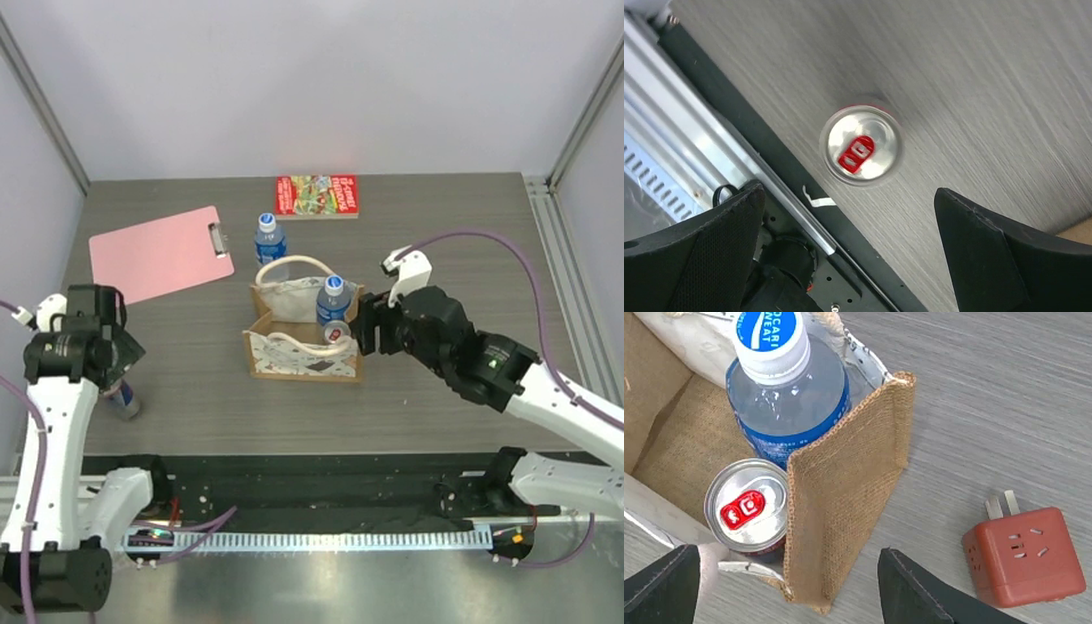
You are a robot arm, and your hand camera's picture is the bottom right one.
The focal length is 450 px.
What does the orange plug adapter at x=1024, y=557 measure across in cm? Leave out the unit. -> 6.6
Please tell me the depth of the orange plug adapter at x=1024, y=557 as seen from the camera. Use cm. Leave out the unit. -> 28.1
